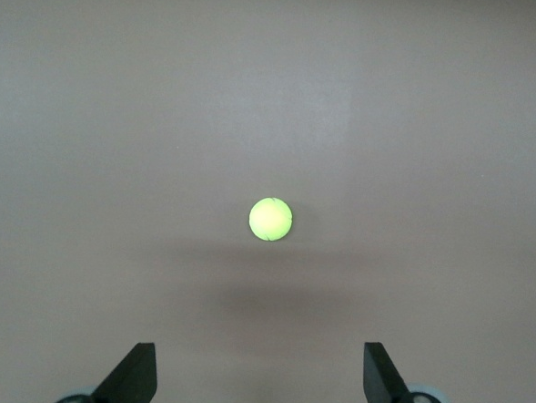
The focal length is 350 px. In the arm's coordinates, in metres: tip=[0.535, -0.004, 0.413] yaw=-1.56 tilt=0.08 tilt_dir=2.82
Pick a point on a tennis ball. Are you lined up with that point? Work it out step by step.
Tennis ball: at (271, 215)
Where the gripper would land: (282, 216)
Offset right in the image ≈ -0.017 m
Offset up in the image ≈ 0.002 m
Image right, in the arm's axes = (cos(yaw), sin(yaw)) = (cos(-1.56), sin(-1.56)) = (0.011, -1.000)
Image up, in the arm's axes = (-sin(yaw), cos(yaw)) = (1.000, 0.011)
Move = offset right · image right + offset up · image up = -0.017 · (0.011, -1.000) + 0.002 · (1.000, 0.011) = (0.002, 0.017) m
New position = tip + move = (0.535, -0.004) + (0.002, 0.017) = (0.537, 0.013) m
Distance to move = √(0.002² + 0.017²) = 0.017 m
Lined up (within 0.02 m)? 0.017 < 0.02, so yes
